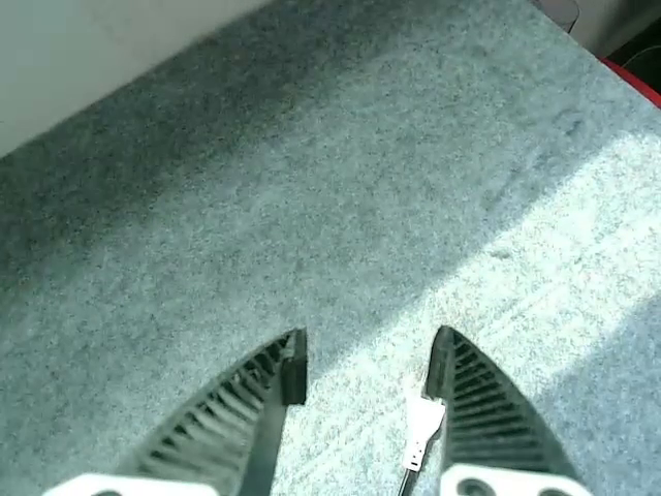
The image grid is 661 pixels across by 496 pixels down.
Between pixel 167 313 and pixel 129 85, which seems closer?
pixel 167 313

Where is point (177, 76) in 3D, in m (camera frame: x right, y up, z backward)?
(-0.124, 0.130, -0.350)

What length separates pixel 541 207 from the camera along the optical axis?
12.12 inches

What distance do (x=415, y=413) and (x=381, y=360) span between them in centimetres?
3.6

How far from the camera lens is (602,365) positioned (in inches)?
10.86

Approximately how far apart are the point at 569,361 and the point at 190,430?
0.826 feet

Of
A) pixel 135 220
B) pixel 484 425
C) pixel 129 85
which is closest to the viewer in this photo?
pixel 484 425

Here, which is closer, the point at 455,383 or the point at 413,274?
the point at 455,383

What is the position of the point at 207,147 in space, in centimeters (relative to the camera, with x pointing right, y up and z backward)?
(-9.6, 7.3, -33.1)

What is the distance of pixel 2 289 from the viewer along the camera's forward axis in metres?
0.304

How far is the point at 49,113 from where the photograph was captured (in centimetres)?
34.2

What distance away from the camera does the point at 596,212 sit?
305 mm

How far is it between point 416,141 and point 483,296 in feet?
0.383

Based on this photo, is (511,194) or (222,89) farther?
(222,89)

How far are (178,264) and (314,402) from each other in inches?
4.93

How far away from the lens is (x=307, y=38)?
0.357 meters

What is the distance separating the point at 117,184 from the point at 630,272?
0.343m

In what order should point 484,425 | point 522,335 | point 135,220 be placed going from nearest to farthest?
point 484,425 → point 522,335 → point 135,220

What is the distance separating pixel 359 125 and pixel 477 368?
0.824ft

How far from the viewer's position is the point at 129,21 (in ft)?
1.078

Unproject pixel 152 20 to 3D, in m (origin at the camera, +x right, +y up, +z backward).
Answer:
(-0.138, 0.167, -0.339)

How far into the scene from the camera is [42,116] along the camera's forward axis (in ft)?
1.119

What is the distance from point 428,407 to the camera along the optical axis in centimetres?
26.3
